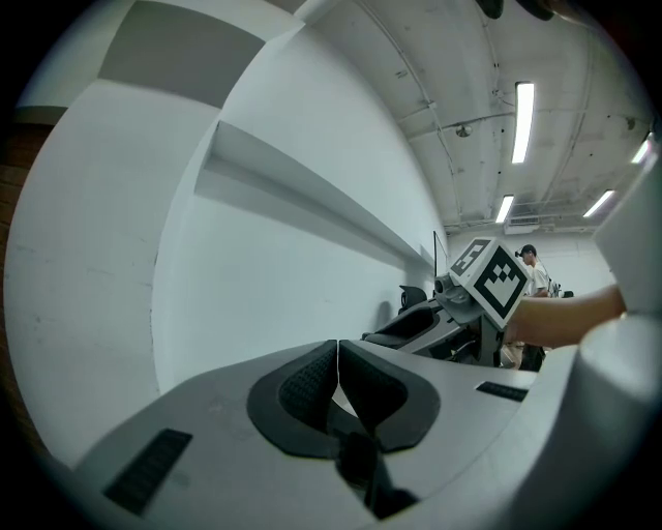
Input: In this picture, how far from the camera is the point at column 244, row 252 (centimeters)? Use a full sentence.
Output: Looking through the camera, the point at column 244, row 252 is about 45.0 cm away.
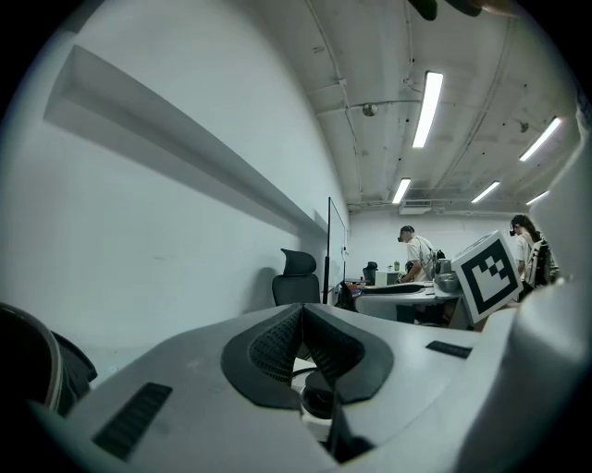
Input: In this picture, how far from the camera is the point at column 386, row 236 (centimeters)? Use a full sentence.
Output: Looking through the camera, the point at column 386, row 236 is about 410.4 cm away.
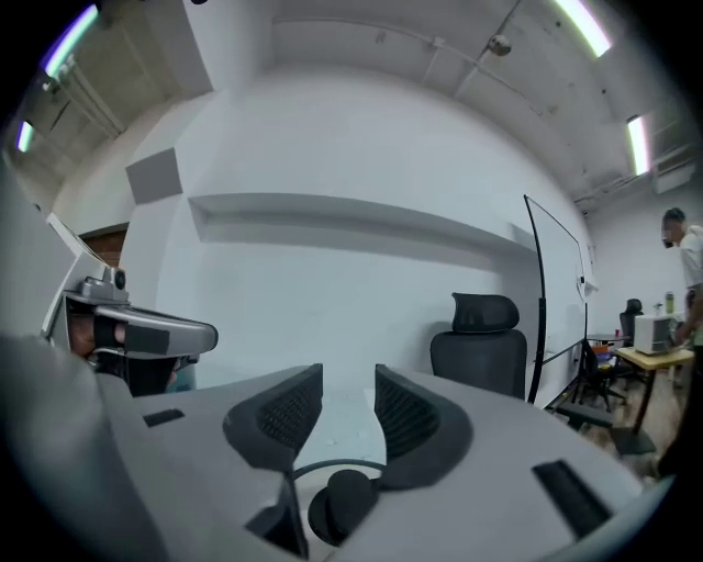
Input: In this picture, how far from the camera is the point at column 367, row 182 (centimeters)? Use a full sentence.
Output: Looking through the camera, the point at column 367, row 182 is about 59.1 cm away.
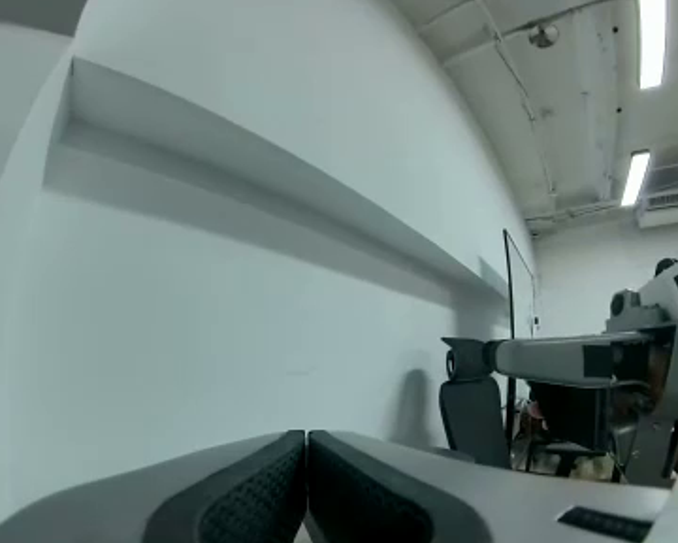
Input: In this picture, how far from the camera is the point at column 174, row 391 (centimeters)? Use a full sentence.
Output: Looking through the camera, the point at column 174, row 391 is about 42.8 cm away.
